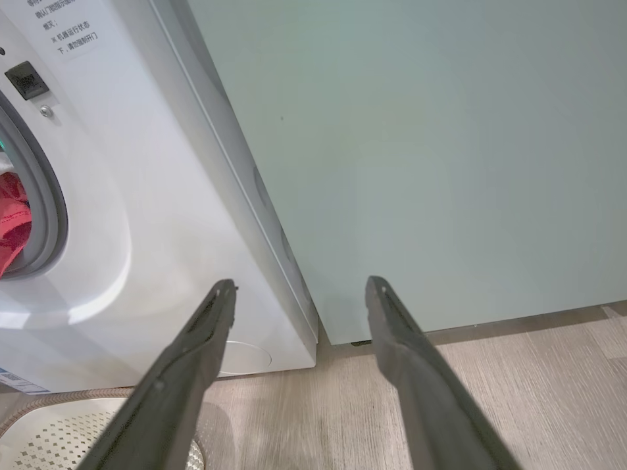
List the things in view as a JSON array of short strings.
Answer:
["washing machine", "red fabric", "pale green panel", "perforated basket", "wood-look floor", "gripper fingers"]
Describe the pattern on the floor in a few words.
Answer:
Greyish-brown wood grain
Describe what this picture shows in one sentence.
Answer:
Two dark gripper fingers point toward a white front-loading washing machine with red fabric inside, next to a pale green panel on a wood-look floor, with part of a perforated basket at the lower left.
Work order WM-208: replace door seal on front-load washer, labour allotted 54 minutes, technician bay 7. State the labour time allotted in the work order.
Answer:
54 minutes
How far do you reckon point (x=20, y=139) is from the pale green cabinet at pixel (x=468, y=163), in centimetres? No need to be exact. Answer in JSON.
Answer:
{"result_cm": 36}
